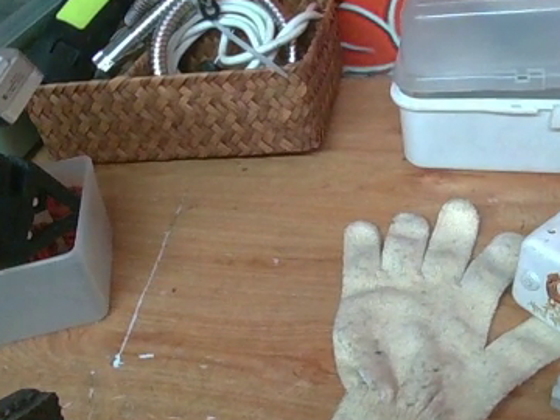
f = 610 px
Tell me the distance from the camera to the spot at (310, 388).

36.5cm

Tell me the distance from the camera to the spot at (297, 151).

54.4cm

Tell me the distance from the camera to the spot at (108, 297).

43.6cm

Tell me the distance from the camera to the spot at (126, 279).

46.2cm

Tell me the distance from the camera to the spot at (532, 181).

46.3cm

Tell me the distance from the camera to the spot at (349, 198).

48.5cm

